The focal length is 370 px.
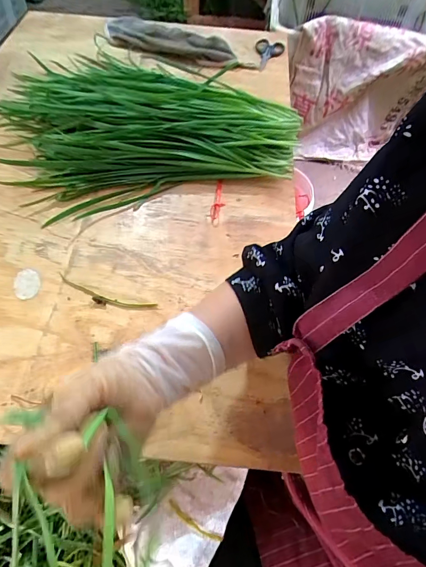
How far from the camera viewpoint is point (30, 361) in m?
0.418

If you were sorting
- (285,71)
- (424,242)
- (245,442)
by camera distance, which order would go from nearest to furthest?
(424,242)
(245,442)
(285,71)

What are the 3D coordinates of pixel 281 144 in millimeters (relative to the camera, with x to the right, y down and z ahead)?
(109, -221, 583)

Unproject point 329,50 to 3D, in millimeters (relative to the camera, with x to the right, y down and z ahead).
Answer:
(425, -848, 1328)

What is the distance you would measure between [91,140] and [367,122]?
4.267ft

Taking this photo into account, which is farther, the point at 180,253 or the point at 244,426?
the point at 180,253

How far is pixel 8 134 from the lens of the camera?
2.049 feet

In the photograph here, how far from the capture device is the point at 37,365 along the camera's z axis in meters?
0.417

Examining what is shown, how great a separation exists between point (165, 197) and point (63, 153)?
17.5cm

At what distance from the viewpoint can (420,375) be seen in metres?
0.224

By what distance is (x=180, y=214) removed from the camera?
55.1 centimetres

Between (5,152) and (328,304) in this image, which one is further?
(5,152)

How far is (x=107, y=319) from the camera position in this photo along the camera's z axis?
449mm

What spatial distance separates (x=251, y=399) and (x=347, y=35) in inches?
56.15

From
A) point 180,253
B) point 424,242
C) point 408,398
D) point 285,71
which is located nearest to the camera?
point 424,242

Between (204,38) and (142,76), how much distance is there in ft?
0.663

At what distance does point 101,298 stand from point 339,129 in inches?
54.44

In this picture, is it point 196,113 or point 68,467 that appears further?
point 196,113

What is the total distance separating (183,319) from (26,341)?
0.229m

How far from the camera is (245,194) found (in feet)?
1.898

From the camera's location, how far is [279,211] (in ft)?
1.847

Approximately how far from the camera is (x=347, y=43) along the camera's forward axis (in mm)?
1316

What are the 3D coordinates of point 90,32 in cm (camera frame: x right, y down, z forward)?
(-28.2, -58.2, 84.4)
